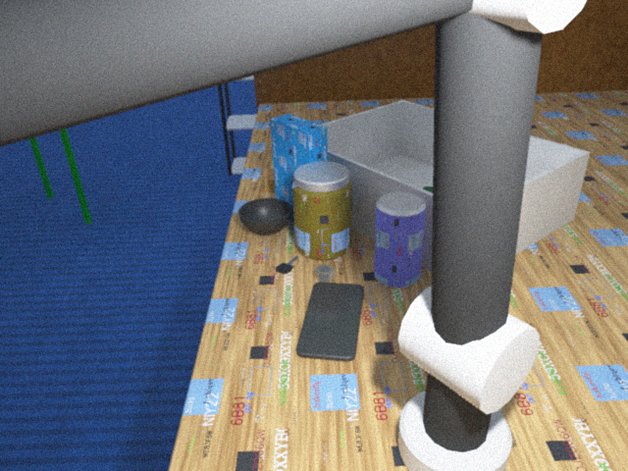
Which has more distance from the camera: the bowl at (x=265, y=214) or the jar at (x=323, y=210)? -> the bowl
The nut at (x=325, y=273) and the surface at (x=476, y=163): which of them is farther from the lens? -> the nut at (x=325, y=273)
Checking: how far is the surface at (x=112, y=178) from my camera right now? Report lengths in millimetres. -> around 2722 mm
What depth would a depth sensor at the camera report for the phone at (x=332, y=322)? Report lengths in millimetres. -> around 680 mm
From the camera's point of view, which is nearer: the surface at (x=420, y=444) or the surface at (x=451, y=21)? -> the surface at (x=451, y=21)
